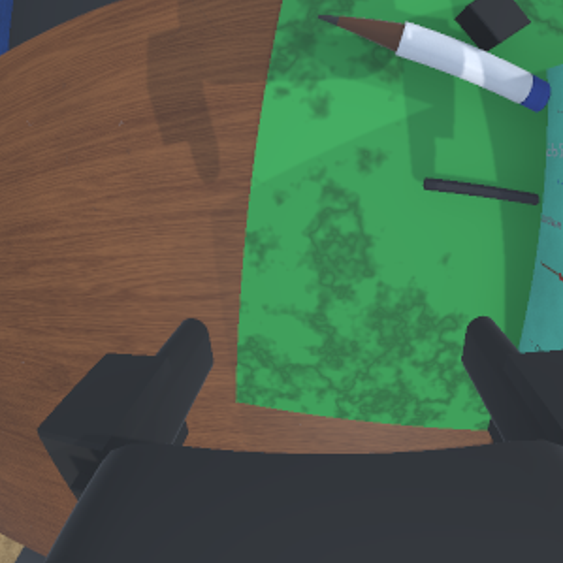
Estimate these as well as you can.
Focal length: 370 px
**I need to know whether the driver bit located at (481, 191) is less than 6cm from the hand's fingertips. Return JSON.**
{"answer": false}

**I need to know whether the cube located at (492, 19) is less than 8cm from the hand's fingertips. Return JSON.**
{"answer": false}

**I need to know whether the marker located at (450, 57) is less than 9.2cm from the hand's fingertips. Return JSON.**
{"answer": false}

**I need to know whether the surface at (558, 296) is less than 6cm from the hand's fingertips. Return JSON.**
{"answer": false}

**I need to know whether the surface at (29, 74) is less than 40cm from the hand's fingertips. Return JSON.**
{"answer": true}

